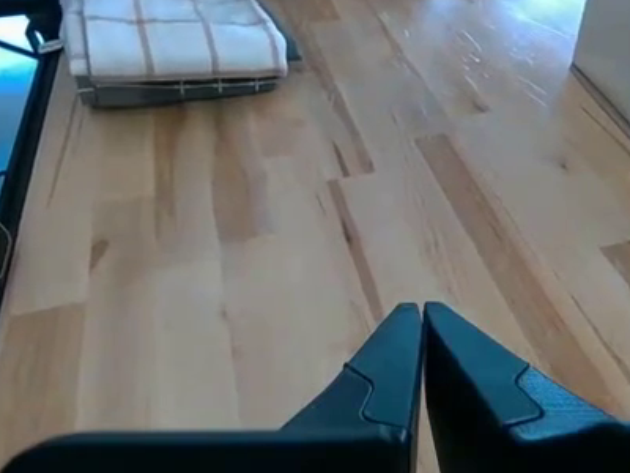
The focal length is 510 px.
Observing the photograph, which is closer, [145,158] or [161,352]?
[161,352]

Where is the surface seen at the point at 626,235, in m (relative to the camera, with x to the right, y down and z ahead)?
(0.231, -0.001, 0.353)

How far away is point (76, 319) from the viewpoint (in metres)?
0.34

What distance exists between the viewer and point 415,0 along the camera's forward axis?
643 millimetres

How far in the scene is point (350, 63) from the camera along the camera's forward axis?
0.54 meters

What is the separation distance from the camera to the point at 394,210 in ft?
1.28

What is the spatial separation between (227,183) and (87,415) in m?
0.20

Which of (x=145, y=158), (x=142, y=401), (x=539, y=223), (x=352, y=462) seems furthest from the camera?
(x=145, y=158)

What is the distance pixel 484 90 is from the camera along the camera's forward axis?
494 millimetres

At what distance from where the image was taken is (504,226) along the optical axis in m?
0.37

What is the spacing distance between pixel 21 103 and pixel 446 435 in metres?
0.56

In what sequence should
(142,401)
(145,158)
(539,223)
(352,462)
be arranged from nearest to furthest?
1. (352,462)
2. (142,401)
3. (539,223)
4. (145,158)

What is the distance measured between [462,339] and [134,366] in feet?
0.90

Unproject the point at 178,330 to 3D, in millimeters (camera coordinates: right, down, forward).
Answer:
(-84, 59, 331)

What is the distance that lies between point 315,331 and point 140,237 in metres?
0.15

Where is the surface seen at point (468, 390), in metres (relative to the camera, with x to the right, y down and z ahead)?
(0.021, 0.021, 0.069)

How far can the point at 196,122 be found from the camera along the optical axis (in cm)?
48.6

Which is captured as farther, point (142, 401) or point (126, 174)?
point (126, 174)

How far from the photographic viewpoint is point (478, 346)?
7.9 cm

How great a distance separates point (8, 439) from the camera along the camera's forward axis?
0.958ft

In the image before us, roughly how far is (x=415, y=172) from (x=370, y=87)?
0.14m

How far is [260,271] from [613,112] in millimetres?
364

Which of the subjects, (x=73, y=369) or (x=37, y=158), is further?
(x=37, y=158)
